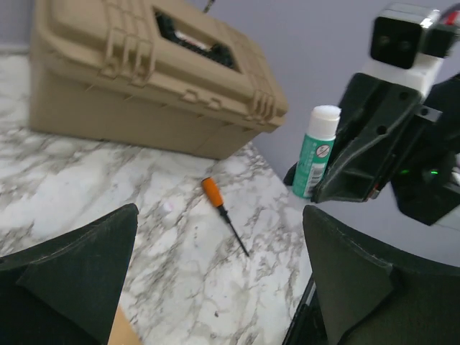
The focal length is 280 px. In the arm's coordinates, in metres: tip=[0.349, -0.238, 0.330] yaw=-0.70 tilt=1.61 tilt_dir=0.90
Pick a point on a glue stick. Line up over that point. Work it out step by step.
Glue stick: at (320, 136)
Going straight down, the gripper lands at: (64, 333)
Gap right in the image: about 0.044 m
Gap up in the image: about 0.052 m
Image right, in the arm's axes = (cos(yaw), sin(yaw)) = (cos(-0.70), sin(-0.70)) = (0.765, -0.644)
Image up, in the arm's axes = (-sin(yaw), cos(yaw)) = (0.644, 0.765)
Move = gap right * image right + gap up * image up = 0.044 * (0.765, -0.644) + 0.052 * (0.644, 0.765) = (0.067, 0.011) m
Goal = tip + move = (0.349, -0.238) + (0.067, 0.011) = (0.416, -0.227) m
Distance to move = sqrt(0.067^2 + 0.011^2) = 0.068 m
Lined up before the move (within 0.02 m)? 0.068 >= 0.02, so no
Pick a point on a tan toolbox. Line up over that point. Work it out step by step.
Tan toolbox: at (152, 73)
Going straight down, the gripper lands at: (64, 333)
Gap right in the image: about -0.041 m (as if seen from straight overhead; perspective puts the point's pixel right of the landing spot)
Gap up in the image: about 0.277 m
Image right, in the arm's axes = (cos(yaw), sin(yaw)) = (cos(-0.70), sin(-0.70)) = (0.765, -0.644)
Image up, in the arm's axes = (-sin(yaw), cos(yaw)) = (0.644, 0.765)
Move = gap right * image right + gap up * image up = -0.041 * (0.765, -0.644) + 0.277 * (0.644, 0.765) = (0.147, 0.238) m
Goal = tip + move = (0.349, -0.238) + (0.147, 0.238) = (0.496, 0.000) m
Distance to move = sqrt(0.147^2 + 0.238^2) = 0.280 m
Lined up before the move (within 0.02 m)? 0.280 >= 0.02, so no
